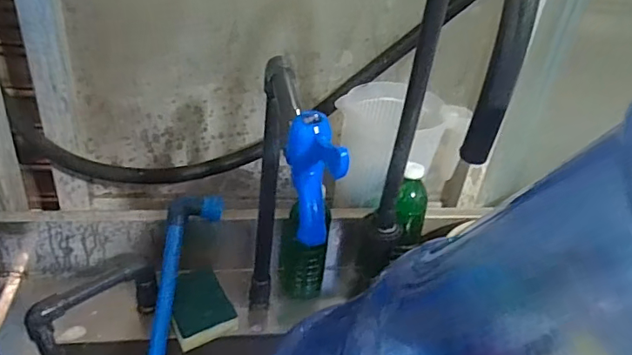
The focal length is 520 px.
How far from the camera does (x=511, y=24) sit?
0.319 m

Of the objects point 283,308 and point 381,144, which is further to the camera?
point 283,308

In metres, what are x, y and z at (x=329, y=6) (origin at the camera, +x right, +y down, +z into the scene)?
(0.018, -0.234, 0.705)

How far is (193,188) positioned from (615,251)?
2.316 ft

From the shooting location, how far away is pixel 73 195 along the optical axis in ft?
2.687

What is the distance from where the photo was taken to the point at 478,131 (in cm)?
35.8

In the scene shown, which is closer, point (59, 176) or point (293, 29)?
point (293, 29)

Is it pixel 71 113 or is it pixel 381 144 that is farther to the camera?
pixel 71 113

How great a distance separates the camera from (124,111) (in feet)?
2.508

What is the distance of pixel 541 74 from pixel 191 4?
20.32 inches

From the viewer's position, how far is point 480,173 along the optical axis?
837mm

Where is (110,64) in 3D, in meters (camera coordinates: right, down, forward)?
(-0.288, -0.157, 0.719)

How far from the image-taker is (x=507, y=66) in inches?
12.97

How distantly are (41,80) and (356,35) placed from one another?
44.1 cm

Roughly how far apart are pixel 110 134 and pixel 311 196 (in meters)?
0.535

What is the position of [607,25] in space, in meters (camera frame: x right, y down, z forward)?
(0.607, -0.317, 1.074)

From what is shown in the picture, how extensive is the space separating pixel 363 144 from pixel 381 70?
12.0cm

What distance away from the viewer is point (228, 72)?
2.451 feet

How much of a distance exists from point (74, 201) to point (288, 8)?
45.8cm

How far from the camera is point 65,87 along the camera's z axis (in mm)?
725

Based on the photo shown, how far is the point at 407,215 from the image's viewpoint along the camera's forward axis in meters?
0.690
